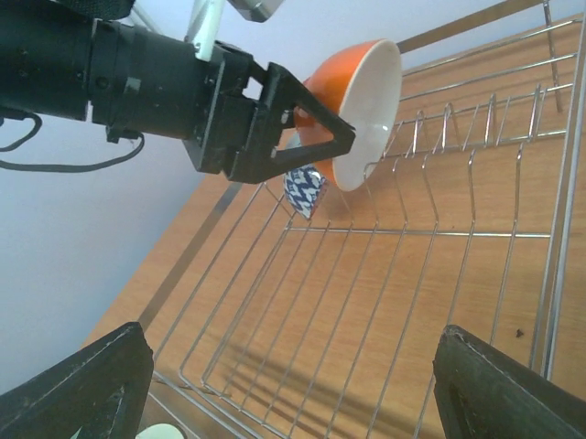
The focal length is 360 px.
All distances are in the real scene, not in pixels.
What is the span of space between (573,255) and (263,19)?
263mm

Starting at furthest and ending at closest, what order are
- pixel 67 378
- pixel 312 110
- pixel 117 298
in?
pixel 117 298 → pixel 312 110 → pixel 67 378

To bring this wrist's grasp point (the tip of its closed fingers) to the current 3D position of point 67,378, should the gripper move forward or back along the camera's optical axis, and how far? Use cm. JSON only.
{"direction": "back", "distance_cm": 3.2}

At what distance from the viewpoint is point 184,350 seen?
44.4cm

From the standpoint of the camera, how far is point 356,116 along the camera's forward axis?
11.44 inches

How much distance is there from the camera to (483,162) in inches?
14.10

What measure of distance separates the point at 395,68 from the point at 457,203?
0.474ft

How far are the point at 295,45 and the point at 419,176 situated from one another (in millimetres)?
379

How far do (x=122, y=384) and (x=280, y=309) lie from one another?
0.321 metres

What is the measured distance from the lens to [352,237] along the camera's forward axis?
39.9 cm

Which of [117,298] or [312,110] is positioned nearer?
[312,110]

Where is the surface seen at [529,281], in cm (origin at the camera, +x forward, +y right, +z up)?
(26.0, 17.5, -4.7)

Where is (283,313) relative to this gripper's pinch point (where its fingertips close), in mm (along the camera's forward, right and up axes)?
(292, -8, -70)

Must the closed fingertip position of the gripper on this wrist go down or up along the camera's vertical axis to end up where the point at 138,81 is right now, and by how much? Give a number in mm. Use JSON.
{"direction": "up", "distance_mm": 103}

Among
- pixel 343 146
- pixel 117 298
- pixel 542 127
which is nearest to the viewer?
pixel 343 146

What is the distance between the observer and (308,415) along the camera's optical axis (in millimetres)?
294

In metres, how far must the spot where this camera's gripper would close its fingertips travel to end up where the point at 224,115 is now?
0.129

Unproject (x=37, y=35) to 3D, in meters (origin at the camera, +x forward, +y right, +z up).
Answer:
(0.160, -0.114, 0.082)

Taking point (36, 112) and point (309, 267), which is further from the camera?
point (309, 267)

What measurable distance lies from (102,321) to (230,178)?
0.572 m

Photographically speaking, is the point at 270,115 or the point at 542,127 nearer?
the point at 270,115

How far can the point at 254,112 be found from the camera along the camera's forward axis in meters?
0.191

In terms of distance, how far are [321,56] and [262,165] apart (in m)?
0.504

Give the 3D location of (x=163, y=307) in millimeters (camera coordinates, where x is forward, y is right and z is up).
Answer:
(542, -192, -138)

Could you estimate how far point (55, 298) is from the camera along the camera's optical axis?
25.73 inches

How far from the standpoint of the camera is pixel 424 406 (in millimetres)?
246

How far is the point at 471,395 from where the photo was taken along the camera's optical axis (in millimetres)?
76
